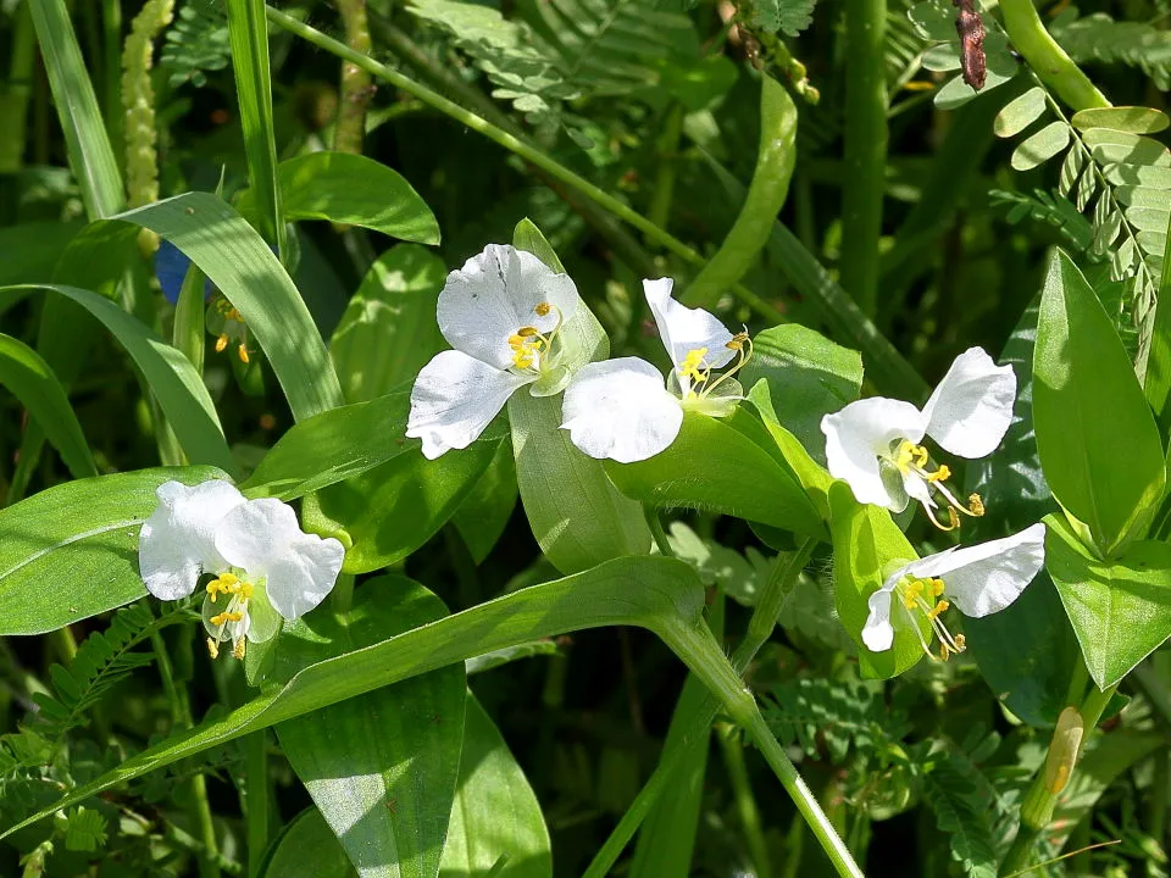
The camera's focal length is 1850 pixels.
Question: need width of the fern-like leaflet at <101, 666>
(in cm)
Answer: 0.7 cm

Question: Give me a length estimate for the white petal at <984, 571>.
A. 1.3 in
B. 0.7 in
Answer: B

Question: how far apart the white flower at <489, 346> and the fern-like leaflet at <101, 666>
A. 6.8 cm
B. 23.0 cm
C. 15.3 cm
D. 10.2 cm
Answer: A

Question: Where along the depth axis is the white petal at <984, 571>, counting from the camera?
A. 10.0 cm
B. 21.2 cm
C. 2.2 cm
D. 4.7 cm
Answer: B

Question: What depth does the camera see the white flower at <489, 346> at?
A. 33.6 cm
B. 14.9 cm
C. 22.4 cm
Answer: C

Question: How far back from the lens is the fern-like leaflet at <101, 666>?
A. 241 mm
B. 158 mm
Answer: A

